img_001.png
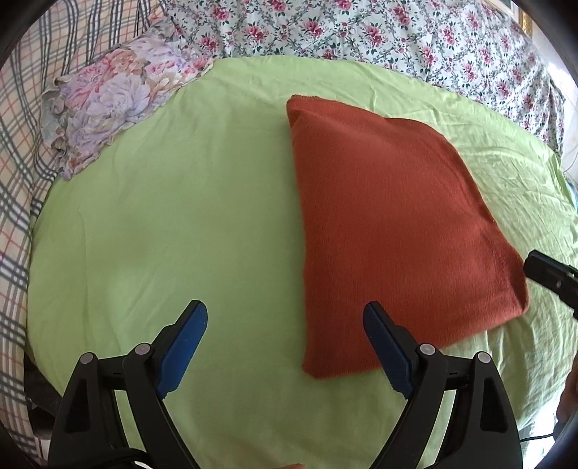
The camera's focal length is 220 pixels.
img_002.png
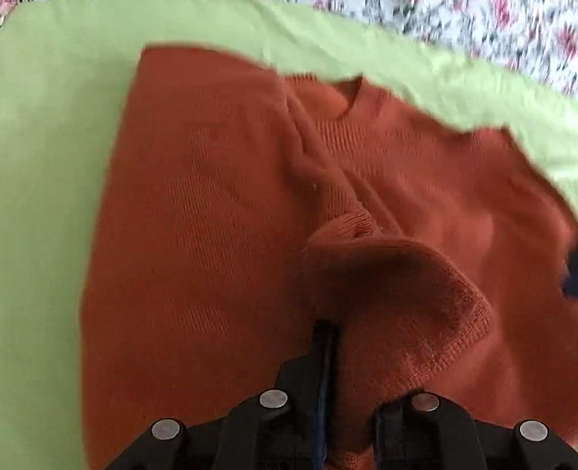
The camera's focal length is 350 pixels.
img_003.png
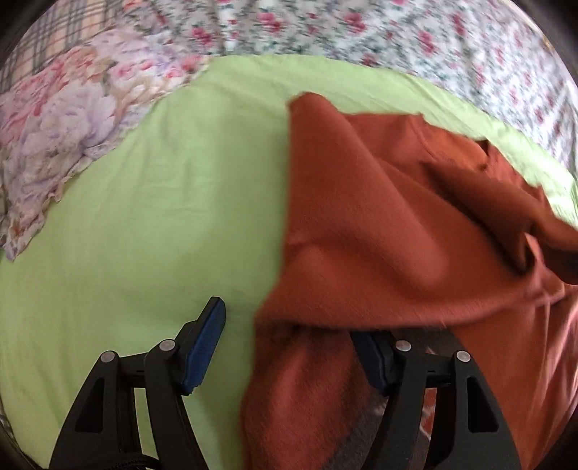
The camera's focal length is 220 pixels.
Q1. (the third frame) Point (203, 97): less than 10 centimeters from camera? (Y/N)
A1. N

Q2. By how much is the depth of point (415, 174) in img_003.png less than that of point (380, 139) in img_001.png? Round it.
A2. 4 centimeters

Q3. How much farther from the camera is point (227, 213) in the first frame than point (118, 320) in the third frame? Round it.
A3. 7 centimeters

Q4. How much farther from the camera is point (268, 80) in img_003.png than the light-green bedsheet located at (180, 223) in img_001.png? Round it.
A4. 6 centimeters

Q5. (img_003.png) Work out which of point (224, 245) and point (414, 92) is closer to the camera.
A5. point (224, 245)

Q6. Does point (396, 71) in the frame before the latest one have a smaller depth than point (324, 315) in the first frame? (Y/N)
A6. N

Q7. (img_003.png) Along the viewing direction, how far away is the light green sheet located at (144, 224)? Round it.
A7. 18 centimeters

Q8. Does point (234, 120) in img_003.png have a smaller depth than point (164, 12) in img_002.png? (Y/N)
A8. Y

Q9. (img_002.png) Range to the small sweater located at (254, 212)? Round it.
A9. 16 centimeters

